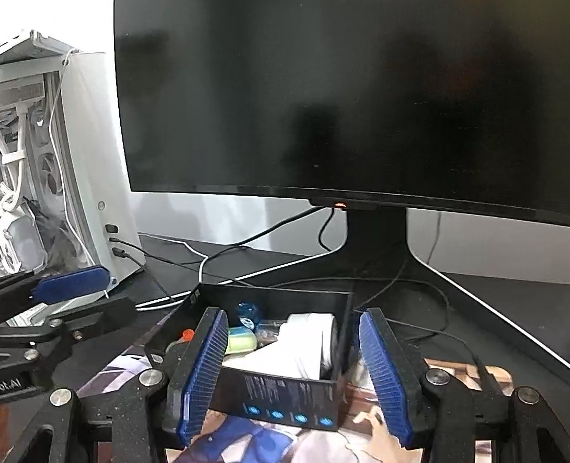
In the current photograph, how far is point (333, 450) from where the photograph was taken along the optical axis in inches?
8.66

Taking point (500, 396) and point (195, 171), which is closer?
point (500, 396)

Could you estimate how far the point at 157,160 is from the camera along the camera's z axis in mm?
379

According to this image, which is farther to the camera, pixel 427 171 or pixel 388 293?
pixel 388 293

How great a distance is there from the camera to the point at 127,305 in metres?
0.159

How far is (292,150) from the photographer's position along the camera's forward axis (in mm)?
294

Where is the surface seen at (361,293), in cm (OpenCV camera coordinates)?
(10.6, 8.6, 43.1)

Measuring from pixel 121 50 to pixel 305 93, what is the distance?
10.97 inches

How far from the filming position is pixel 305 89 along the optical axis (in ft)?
0.868

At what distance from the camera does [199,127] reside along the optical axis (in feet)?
1.086

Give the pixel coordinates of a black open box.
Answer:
(289, 398)

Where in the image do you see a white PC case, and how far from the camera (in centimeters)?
(33, 168), 44.3 centimeters

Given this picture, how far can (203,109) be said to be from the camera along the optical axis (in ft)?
1.048

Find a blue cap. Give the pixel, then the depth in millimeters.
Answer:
[249, 312], 330 millimeters

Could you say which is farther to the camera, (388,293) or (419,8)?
(388,293)

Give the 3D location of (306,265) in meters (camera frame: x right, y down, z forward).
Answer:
(0.033, 0.051, 0.483)

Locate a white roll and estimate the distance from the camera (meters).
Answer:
(310, 335), 0.276 meters

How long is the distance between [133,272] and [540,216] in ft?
1.970

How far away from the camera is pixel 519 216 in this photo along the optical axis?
0.219 metres

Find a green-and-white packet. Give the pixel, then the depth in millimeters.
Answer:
(241, 339), 291 millimeters

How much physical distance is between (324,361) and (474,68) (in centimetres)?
28.1

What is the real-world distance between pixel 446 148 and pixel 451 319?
0.749 feet
